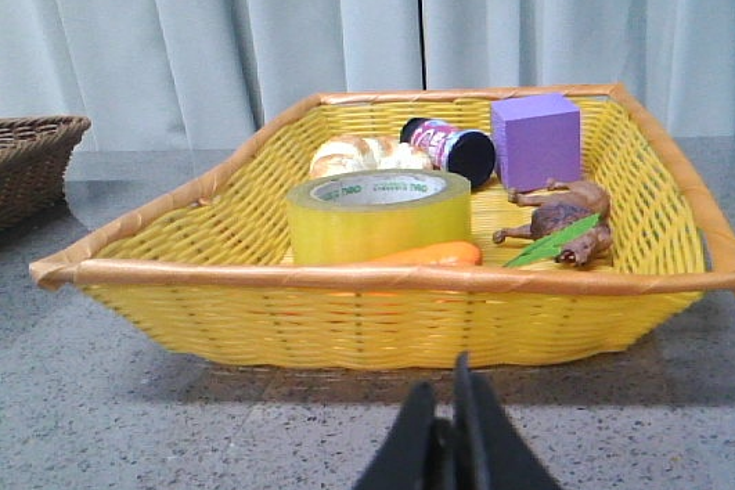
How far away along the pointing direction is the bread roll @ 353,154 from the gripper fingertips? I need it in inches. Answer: 16 inches.
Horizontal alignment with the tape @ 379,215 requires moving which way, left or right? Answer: Left.
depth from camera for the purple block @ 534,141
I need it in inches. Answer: 20 inches.
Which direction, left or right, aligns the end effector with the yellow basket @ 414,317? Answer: Left.
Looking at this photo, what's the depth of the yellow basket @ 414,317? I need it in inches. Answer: 11 inches.
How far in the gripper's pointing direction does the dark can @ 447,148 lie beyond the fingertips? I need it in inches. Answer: 17 inches.
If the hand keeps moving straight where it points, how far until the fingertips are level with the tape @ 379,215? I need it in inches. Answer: 10 inches.
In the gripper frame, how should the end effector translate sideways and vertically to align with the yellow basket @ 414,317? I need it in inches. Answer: Left 1 inch, then down 2 inches.
